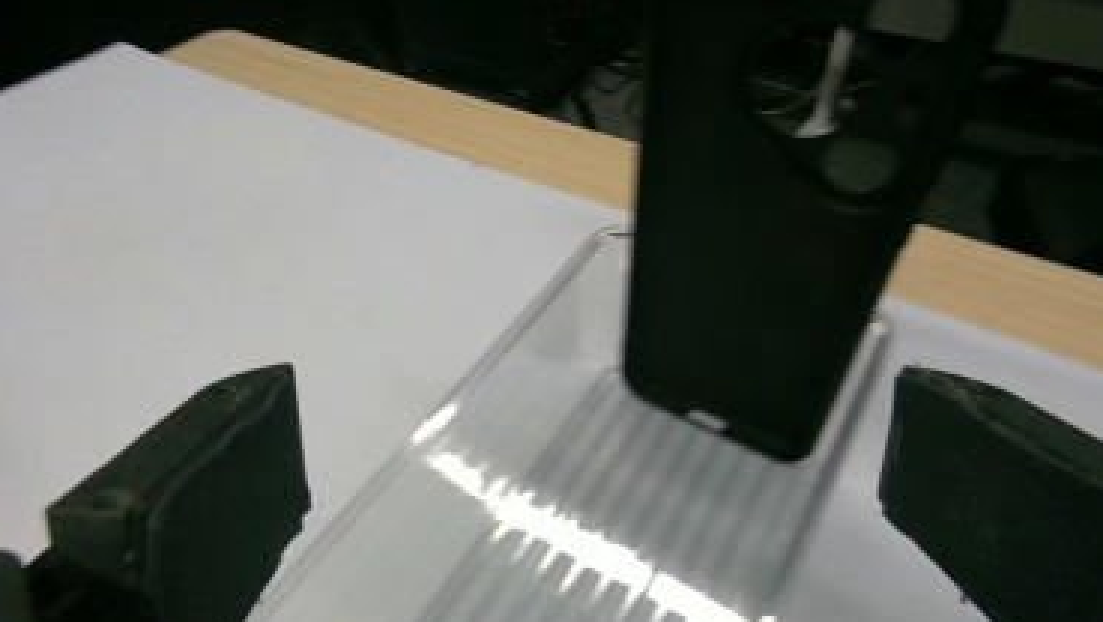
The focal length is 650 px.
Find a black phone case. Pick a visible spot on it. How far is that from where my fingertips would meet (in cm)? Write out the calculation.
Where the fingertips would meet: at (585, 389), depth ≈ 11.2 cm
Black phone case: at (769, 234), depth ≈ 19.2 cm
Forward = object depth − fingertip depth = 19.2 − 11.2 = 8.0 cm
Right of the fingertips ≈ 6.1 cm
Down from the fingertips ≈ -4.1 cm
Total distance = √(forward² + right² + down²) = √(8.0² + 6.1² + (-4.1)²) = 10.9 cm
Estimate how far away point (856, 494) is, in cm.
23.3
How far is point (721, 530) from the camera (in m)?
0.228
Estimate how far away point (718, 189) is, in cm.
19.1
